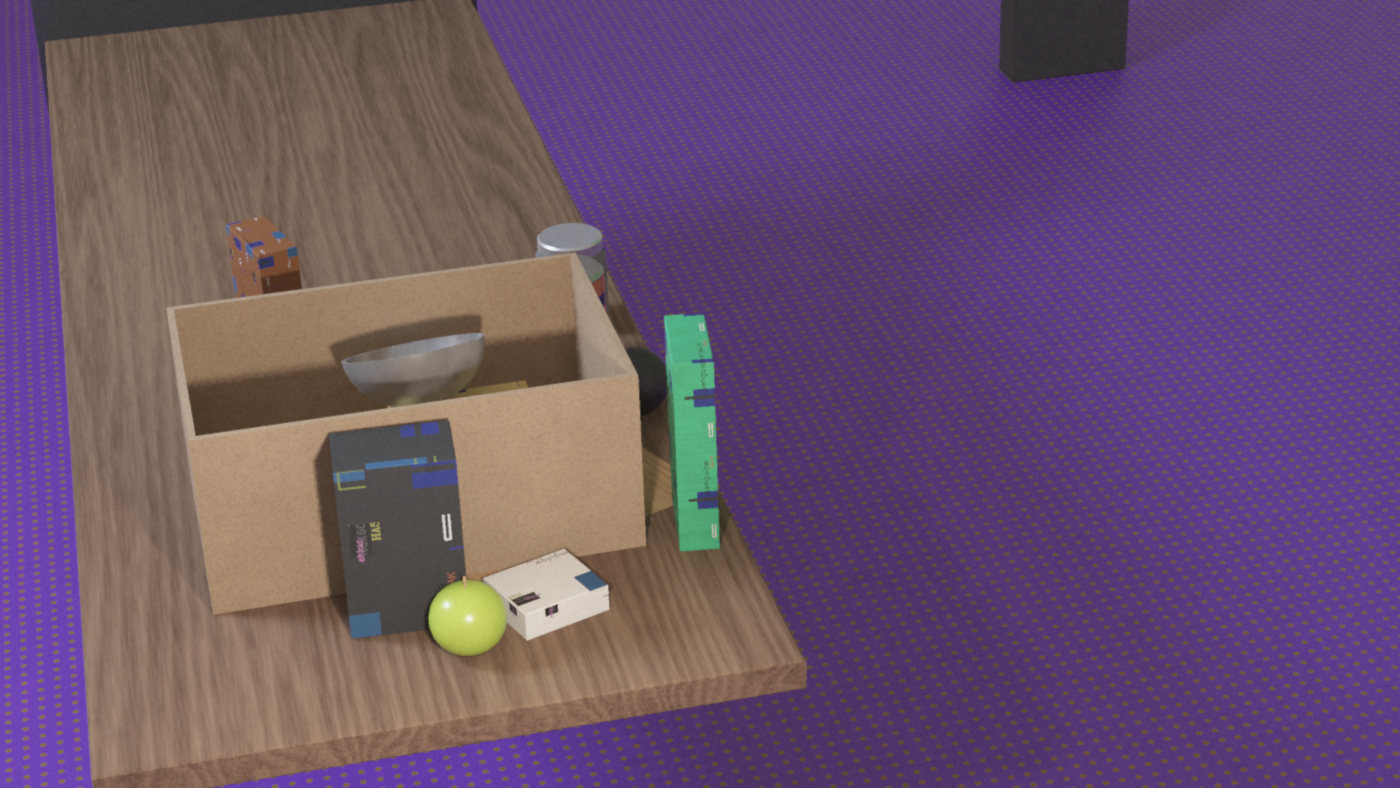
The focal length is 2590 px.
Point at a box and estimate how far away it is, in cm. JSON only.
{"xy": [397, 523], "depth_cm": 212.7}
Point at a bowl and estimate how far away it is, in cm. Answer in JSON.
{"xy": [417, 370], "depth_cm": 228.1}
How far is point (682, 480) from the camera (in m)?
2.244
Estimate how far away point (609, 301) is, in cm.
272.6
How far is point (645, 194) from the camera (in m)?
4.756
